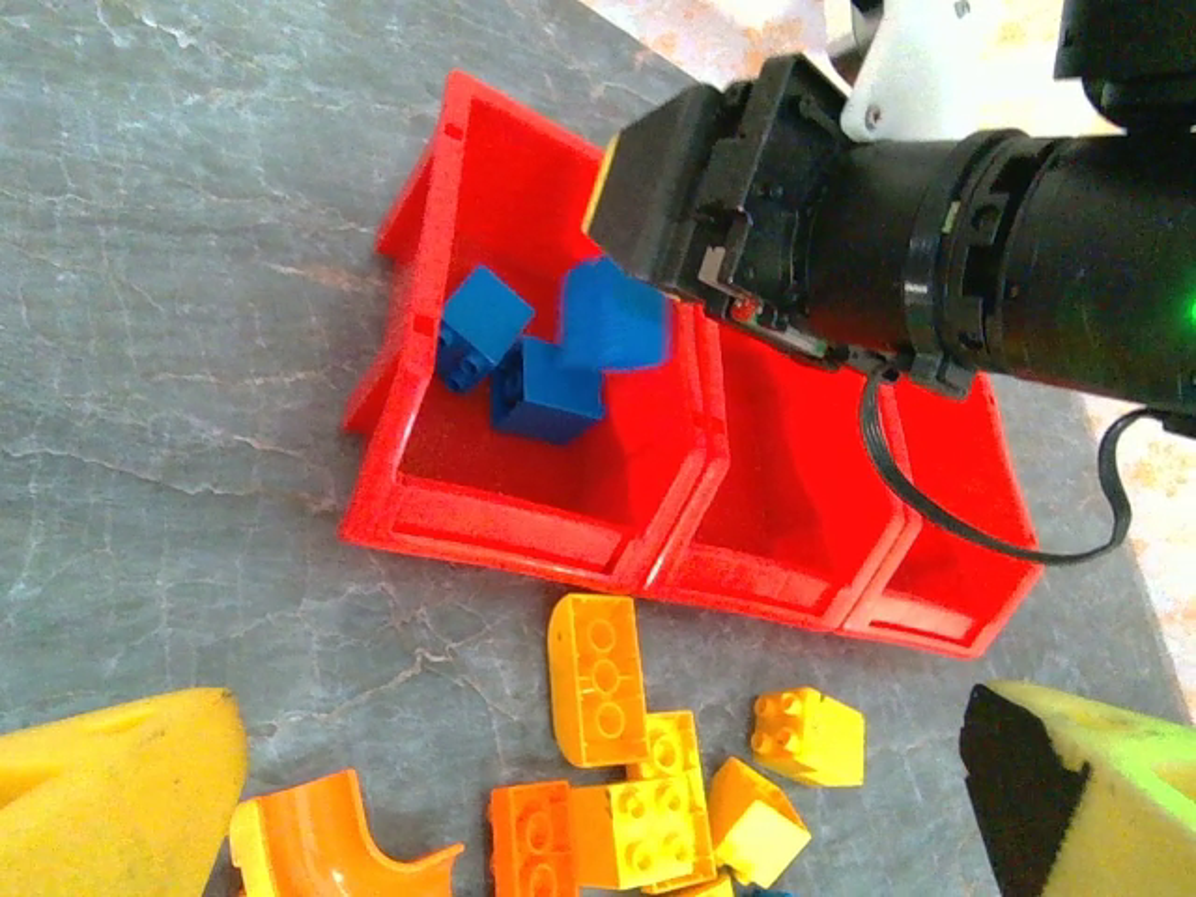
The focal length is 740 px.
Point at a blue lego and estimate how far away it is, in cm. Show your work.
Position in the image: (483, 318)
Endpoints: (437, 372), (510, 289)
Apparent span = sqrt((510 - 437)^2 + (372 - 289)^2) = 111 px
Actual span ≈ 4.7 cm
Depth = focal length * actual span / apparent span = 740 * 4.7 / 111 = 31.3 cm
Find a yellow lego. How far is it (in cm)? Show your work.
Position in the image: (808, 739)
Endpoints: (754, 737), (864, 737)
Apparent span = 864 - 754 = 110 px
Actual span ≈ 5.1 cm
Depth = focal length * actual span / apparent span = 740 * 5.1 / 110 = 34.3 cm
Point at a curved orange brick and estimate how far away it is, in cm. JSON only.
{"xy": [301, 840], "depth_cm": 21.0}
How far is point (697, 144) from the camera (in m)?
0.214
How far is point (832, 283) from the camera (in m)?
0.195
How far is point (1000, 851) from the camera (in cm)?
8.4
